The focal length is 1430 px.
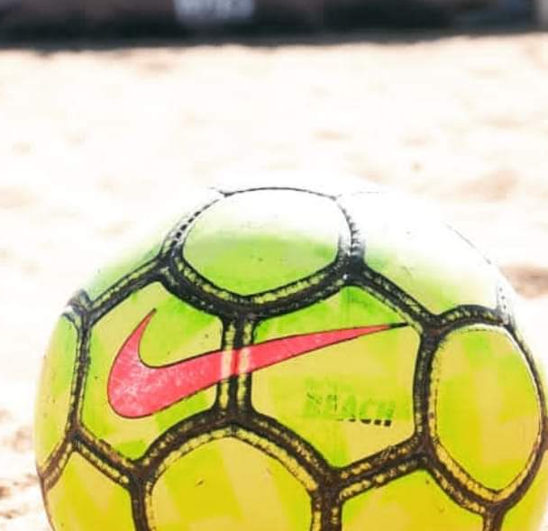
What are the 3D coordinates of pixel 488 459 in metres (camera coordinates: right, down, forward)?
(0.31, 0.28, 2.09)

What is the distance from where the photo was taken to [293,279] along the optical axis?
208cm

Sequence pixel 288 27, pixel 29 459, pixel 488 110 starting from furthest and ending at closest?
1. pixel 288 27
2. pixel 488 110
3. pixel 29 459

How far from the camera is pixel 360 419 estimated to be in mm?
1986

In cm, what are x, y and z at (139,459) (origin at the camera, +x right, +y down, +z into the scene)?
(-19, 27, 202)

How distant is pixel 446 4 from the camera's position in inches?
496

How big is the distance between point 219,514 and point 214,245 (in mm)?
411

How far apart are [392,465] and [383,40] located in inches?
397

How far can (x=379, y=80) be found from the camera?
30.8 ft

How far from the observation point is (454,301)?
2.15m

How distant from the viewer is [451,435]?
2.04 metres

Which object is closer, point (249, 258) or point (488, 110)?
point (249, 258)

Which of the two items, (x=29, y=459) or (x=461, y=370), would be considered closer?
(x=461, y=370)

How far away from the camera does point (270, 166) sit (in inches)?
262

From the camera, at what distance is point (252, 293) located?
6.77 feet

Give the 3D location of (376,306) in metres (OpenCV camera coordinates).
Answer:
(0.15, 0.06, 2.07)

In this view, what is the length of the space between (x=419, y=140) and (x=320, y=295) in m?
5.22

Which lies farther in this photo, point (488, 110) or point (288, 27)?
point (288, 27)

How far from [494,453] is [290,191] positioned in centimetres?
52

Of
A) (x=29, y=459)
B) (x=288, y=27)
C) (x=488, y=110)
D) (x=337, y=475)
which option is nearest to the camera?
(x=337, y=475)

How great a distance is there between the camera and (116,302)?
2166 mm

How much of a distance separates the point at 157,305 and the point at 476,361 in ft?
1.56

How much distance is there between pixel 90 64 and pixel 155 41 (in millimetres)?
1686
